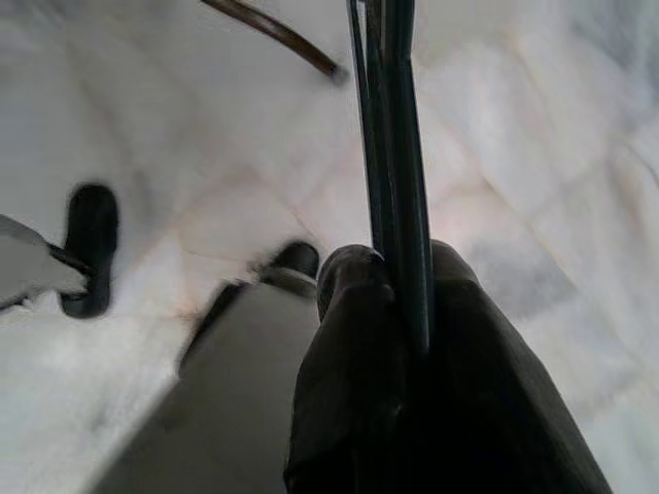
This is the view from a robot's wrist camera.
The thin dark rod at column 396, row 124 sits 71 mm from the camera.
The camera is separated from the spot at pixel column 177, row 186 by 588 mm.
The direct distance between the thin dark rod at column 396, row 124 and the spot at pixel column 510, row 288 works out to 621 mm.
